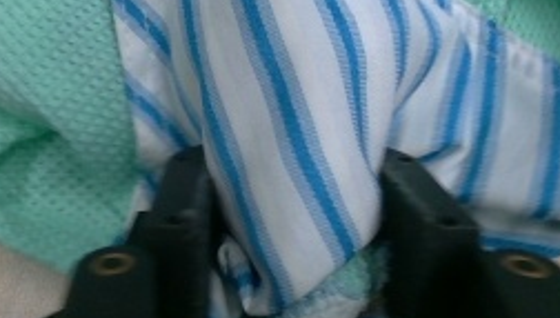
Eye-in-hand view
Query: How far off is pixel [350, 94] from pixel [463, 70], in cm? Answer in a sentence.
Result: The distance is about 2.7cm.
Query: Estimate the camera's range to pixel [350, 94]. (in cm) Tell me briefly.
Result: Maybe 7.8cm.
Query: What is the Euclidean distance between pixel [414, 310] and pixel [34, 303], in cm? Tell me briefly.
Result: approx 8.0cm
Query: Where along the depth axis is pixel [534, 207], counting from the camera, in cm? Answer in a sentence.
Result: The camera is 9.3cm from pixel [534, 207].
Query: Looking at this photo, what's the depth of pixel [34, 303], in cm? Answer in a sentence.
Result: Pixel [34, 303] sits about 10.2cm away.
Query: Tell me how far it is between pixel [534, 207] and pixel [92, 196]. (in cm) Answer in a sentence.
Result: I'd say 8.5cm.
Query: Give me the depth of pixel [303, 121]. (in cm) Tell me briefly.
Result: 7.6cm, roughly.
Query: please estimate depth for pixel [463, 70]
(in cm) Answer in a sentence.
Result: The camera is 9.1cm from pixel [463, 70].
